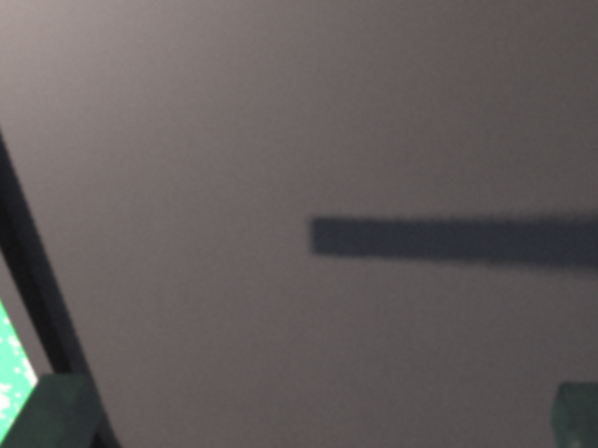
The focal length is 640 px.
what's the side-to-side gap from the fingers to the tray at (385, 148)
-> Right 1.2 cm
How much do the fingers need to go left or right to get in line with the surface at (35, 367)?
A) right 9.3 cm
B) left 9.3 cm
-> B) left 9.3 cm
How far is the tray beyond where the jaws currently end, along the gripper axis?
A) 42.7 cm
B) 4.6 cm
C) 9.7 cm
D) 20.3 cm
-> B) 4.6 cm
how far do I still have to push forward to be even with the surface at (35, 367)
A) 4.5 cm
B) 2.8 cm
-> A) 4.5 cm
